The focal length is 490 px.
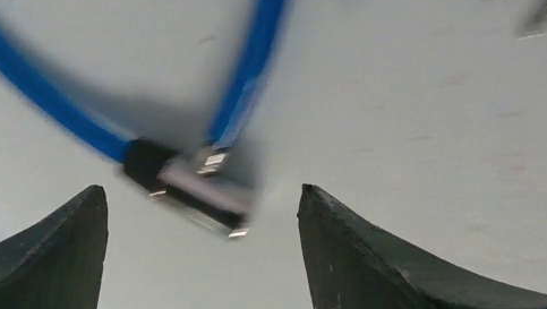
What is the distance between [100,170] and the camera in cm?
23.5

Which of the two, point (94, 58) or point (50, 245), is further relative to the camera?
point (94, 58)

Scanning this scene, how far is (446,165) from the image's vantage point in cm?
18.9

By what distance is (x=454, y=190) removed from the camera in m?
0.194

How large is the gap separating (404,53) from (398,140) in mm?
34

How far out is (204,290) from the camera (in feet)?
0.851

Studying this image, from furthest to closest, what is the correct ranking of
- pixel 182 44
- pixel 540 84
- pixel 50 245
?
pixel 182 44
pixel 540 84
pixel 50 245

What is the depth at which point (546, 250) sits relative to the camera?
197mm

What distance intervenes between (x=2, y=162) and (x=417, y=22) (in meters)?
0.219

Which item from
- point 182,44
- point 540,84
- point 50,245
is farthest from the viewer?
point 182,44

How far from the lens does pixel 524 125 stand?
17.5 centimetres

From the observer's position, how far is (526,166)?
0.598 feet

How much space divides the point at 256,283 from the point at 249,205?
0.056m

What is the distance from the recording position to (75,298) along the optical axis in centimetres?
10.3

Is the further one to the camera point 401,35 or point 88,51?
point 88,51

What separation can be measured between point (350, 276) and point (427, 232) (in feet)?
0.384

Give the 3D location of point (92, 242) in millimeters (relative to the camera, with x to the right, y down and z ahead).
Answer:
(-45, 22, 117)

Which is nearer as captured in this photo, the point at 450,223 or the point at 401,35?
the point at 401,35

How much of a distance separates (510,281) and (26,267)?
18.9 cm

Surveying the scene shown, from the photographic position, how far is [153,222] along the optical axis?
244mm

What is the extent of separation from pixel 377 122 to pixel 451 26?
0.137ft

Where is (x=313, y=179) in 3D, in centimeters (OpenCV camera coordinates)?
(1.5, 1.0, 20.7)

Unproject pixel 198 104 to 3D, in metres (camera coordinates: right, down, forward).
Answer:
(-0.032, -0.021, 0.201)
